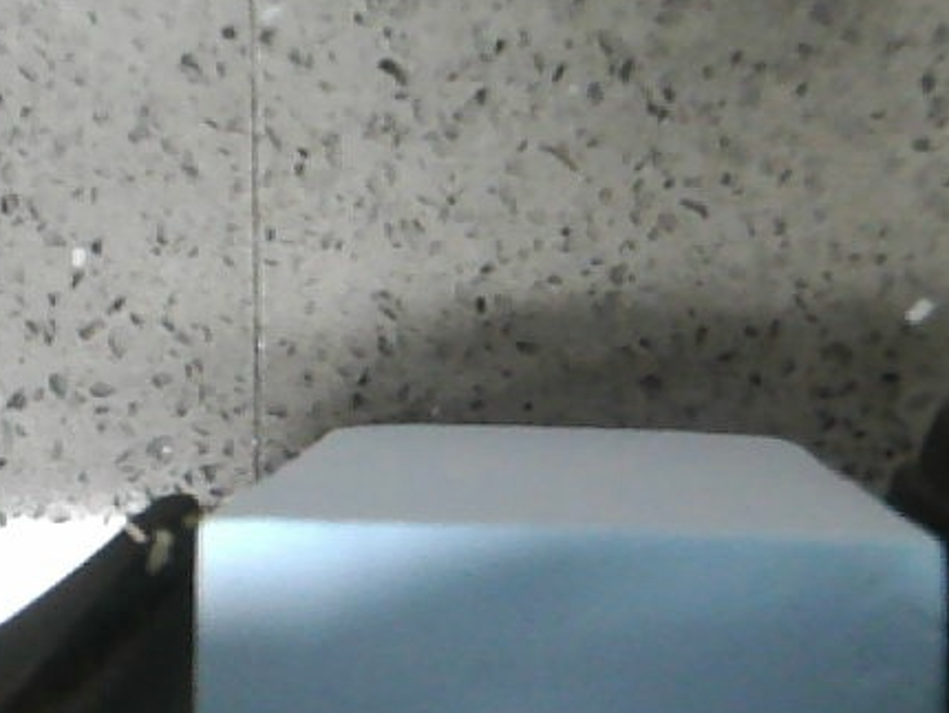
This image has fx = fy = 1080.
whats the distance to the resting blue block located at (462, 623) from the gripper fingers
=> 32mm
